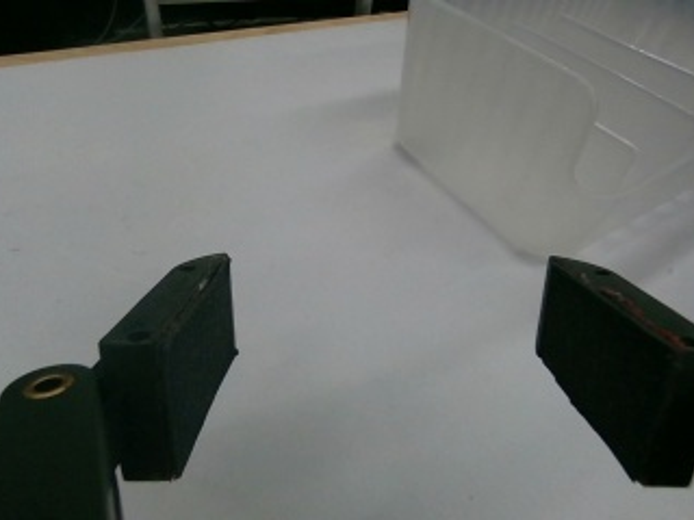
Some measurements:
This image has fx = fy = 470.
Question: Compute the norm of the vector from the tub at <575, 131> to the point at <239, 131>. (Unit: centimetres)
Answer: 18.6

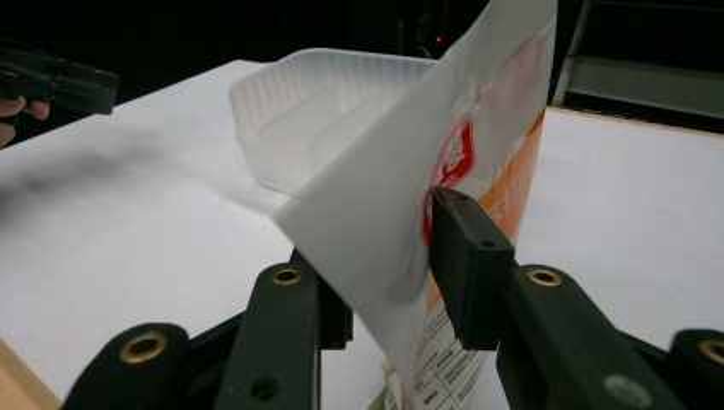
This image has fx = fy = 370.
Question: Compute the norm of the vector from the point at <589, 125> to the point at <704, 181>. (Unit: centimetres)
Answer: 12.4

